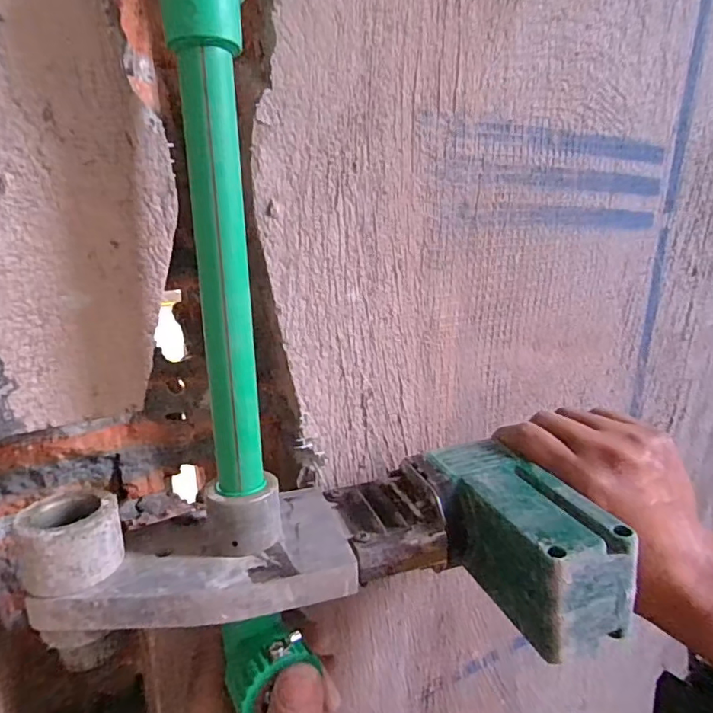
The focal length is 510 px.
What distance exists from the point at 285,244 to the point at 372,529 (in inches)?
5.77

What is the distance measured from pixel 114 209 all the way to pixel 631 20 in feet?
1.15

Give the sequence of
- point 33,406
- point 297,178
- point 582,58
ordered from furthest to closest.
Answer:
point 582,58
point 297,178
point 33,406

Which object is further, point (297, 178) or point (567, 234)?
point (567, 234)

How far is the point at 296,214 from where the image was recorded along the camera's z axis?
25.5cm

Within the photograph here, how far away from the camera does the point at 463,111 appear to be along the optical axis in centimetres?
29.1

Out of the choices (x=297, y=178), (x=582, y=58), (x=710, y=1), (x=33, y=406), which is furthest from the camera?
(x=710, y=1)

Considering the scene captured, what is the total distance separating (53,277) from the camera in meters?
0.21

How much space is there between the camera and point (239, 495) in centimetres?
22.6

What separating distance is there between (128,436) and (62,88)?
0.18m

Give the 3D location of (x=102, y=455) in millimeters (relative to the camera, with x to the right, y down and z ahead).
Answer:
(-140, 55, 280)

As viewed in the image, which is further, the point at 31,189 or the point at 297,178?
the point at 297,178

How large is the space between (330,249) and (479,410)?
0.532 ft

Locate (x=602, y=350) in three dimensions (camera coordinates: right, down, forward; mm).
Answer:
(199, -5, 412)

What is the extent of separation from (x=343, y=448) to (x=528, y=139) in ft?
0.73

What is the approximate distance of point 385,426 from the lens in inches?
12.46

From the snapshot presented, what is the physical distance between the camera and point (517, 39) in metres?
0.30

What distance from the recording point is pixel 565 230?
0.36 metres

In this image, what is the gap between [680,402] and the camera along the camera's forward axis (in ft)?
1.61

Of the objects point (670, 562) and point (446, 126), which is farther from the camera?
point (446, 126)

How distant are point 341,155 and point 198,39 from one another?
0.300ft

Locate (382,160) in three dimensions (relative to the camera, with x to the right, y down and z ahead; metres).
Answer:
(0.014, -0.105, 0.272)

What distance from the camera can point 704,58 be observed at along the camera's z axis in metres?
0.39
